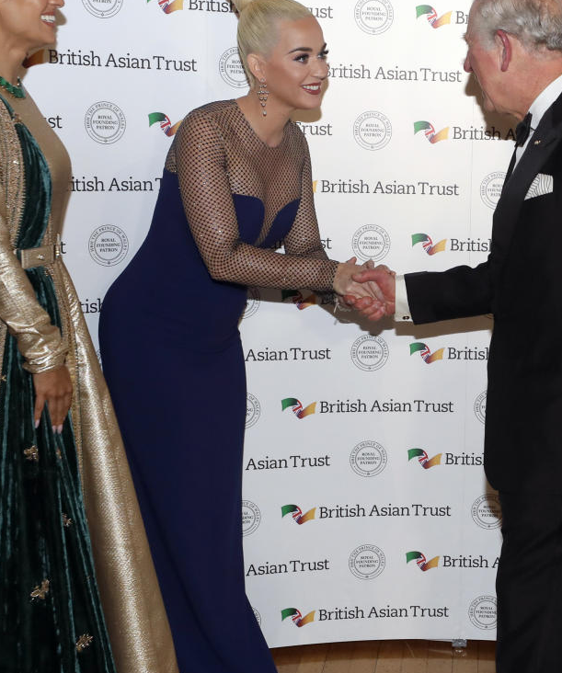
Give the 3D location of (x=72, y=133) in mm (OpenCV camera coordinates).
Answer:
(-642, -623, 3296)

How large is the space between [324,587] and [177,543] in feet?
2.76

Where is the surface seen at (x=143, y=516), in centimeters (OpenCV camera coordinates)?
(-41, 53, 317)

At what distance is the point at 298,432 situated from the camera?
3.71 m

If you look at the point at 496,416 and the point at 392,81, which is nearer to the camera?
the point at 496,416

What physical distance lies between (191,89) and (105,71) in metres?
0.29

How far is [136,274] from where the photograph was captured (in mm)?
3124

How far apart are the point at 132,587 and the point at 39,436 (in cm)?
49

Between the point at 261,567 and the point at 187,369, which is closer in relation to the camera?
the point at 187,369

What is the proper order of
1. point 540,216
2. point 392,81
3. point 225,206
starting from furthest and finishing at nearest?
point 392,81, point 225,206, point 540,216

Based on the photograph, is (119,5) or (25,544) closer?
(25,544)

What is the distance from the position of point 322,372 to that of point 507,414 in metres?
1.23

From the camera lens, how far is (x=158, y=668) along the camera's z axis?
2760 millimetres

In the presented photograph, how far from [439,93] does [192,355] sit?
1.25 m

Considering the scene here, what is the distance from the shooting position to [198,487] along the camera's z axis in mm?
3162

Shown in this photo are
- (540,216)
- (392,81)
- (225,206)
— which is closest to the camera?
(540,216)

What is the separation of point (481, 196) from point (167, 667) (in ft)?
6.04

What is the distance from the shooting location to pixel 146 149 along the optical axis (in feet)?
11.2

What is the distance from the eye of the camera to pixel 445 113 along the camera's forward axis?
11.7 ft

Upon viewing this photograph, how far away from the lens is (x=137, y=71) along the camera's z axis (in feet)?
11.0

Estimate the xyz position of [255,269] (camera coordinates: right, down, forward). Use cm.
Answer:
(-7, -19, 304)

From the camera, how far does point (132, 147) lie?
338 centimetres

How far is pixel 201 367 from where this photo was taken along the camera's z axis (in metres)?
3.13
